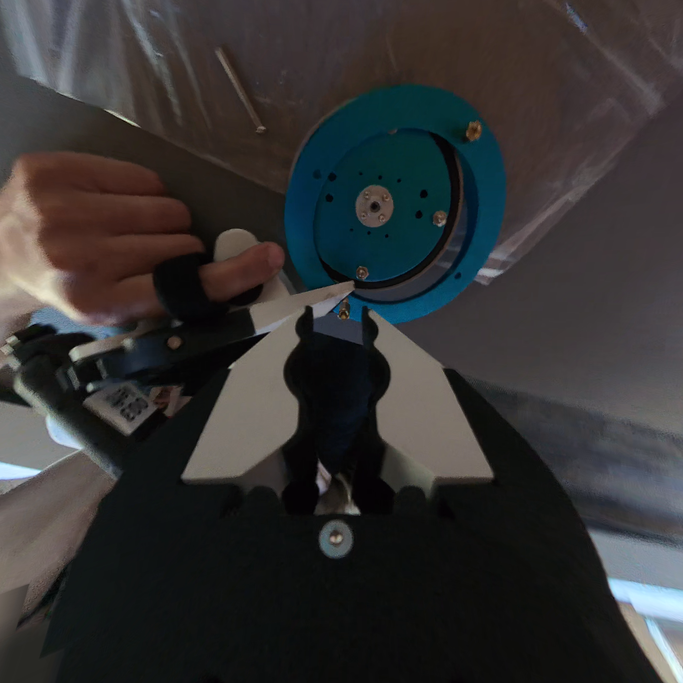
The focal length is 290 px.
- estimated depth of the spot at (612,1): 5 in
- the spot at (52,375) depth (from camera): 6 in
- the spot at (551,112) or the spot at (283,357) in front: the spot at (283,357)
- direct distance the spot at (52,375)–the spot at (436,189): 9 in
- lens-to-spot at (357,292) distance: 7 in
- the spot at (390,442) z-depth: 3 in
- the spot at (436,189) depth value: 6 in
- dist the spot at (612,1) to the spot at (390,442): 8 in
